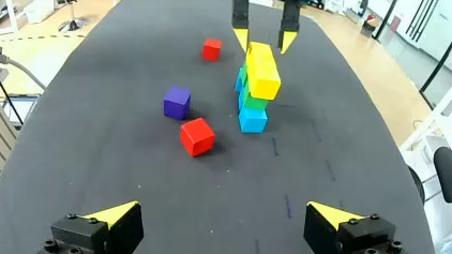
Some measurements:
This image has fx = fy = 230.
[request] To reach the purple cube near <176, 102>, does the yellow cube near <261, 69> need to go left or right, judging by the image?
[A] right
[B] left
[reply] B
[request] As the frame is displayed, does the yellow cube near <261, 69> sit down or up from the red cube near <197, 136>?
[A] up
[B] down
[reply] A
[request] Given a 8 cm finger opening, is the red cube near <197, 136> narrow enough?
[A] No
[B] Yes
[reply] B
[request] Hey, how would you shift the purple cube near <176, 102> so it ends up where the red cube near <197, 136> is? Use the camera's left/right, up/down and forward/back.
[A] right 3.3 cm; up 4.3 cm; back 2.7 cm
[B] left 3.3 cm; down 4.3 cm; back 2.7 cm
[C] right 3.3 cm; down 4.3 cm; back 2.7 cm
[D] left 3.3 cm; up 4.3 cm; back 2.7 cm
[reply] C
